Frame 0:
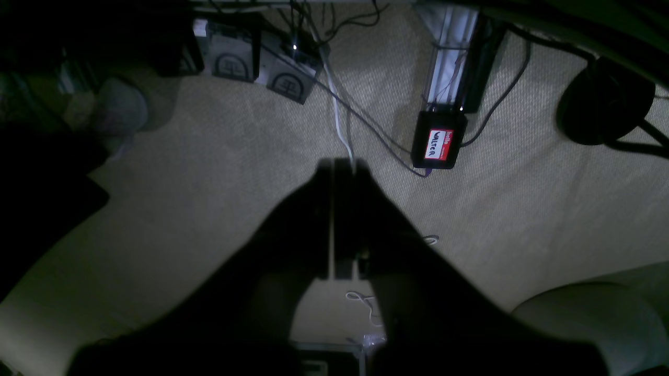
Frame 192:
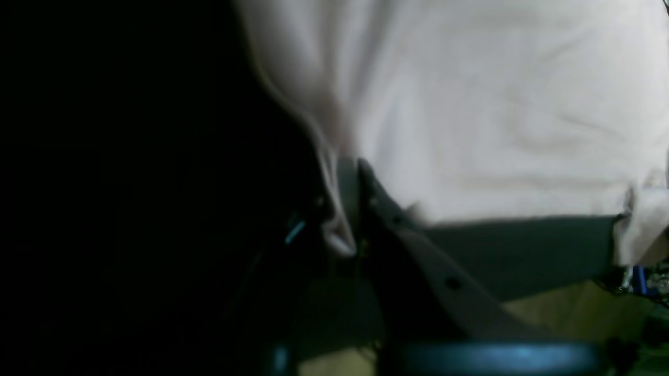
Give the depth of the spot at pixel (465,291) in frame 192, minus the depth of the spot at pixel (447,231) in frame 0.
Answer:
-245 mm.
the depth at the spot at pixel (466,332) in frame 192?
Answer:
52 mm.
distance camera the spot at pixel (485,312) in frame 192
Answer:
56 mm.
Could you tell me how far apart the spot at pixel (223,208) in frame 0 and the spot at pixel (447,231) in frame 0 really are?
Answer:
238 mm.
